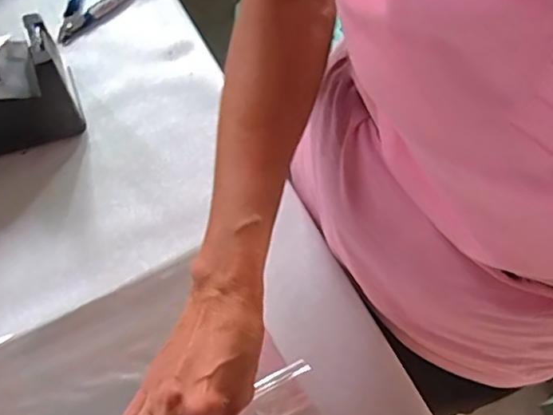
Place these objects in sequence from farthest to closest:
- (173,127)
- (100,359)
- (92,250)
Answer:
(173,127), (92,250), (100,359)

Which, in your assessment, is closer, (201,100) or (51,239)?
(51,239)

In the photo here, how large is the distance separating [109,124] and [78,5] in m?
0.152

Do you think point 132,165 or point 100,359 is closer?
point 100,359

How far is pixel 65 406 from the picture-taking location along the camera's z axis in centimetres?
41.5

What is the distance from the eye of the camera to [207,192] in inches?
20.65

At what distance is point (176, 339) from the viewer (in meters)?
0.352

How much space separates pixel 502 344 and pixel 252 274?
20.7 cm

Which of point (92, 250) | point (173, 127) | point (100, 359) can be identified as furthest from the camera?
point (173, 127)

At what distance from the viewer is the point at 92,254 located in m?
0.482

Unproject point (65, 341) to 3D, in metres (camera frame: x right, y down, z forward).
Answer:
(-0.175, 0.111, 0.442)

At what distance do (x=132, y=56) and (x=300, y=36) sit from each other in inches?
11.03

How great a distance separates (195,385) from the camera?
0.317 m

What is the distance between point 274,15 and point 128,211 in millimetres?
226

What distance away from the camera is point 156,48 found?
0.602 meters

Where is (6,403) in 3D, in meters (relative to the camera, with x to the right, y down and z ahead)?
(-0.209, 0.152, 0.407)

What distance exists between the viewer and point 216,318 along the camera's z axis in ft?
1.116

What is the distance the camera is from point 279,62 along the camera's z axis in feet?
1.224

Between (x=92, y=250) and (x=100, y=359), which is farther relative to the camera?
(x=92, y=250)

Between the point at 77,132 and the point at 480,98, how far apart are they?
1.326 ft

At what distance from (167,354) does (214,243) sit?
78 millimetres

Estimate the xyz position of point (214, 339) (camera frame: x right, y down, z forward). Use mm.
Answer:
(-39, 81, 332)

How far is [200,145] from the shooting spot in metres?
0.550
